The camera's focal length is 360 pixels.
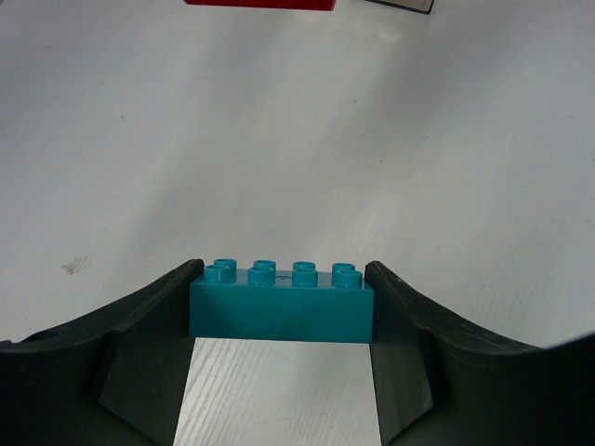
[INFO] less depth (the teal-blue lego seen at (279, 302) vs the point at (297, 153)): the teal-blue lego seen at (279, 302)
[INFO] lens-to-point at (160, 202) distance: 300 millimetres
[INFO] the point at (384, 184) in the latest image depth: 289 millimetres
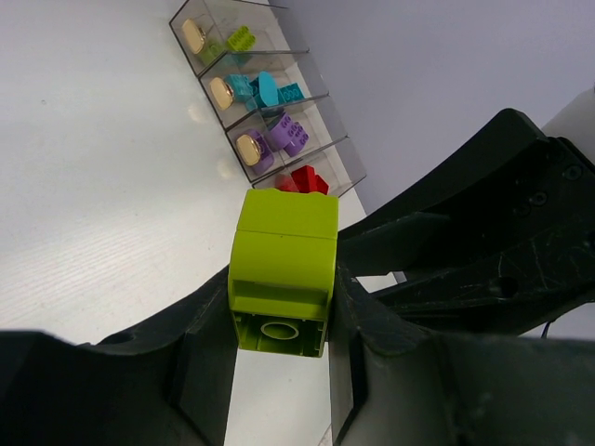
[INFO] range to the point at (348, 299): 102 millimetres
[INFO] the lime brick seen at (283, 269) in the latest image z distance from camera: 107 millimetres
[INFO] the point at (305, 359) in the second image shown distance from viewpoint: 486 millimetres
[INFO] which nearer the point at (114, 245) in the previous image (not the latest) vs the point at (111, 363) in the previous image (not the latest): the point at (111, 363) in the previous image (not the latest)
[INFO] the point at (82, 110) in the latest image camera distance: 351 millimetres
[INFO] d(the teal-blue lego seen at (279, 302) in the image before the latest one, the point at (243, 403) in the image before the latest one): 159 millimetres
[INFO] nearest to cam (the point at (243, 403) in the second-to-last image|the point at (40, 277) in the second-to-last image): the point at (243, 403) in the second-to-last image
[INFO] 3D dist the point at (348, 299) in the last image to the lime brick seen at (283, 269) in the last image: 20 millimetres
